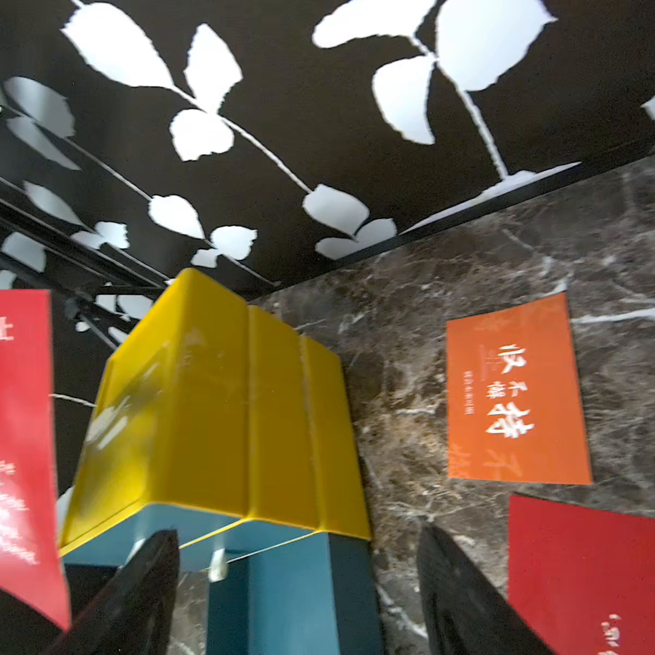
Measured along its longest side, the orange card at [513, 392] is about 139mm.
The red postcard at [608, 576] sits 226mm from the camera.
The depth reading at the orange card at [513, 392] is 308mm.
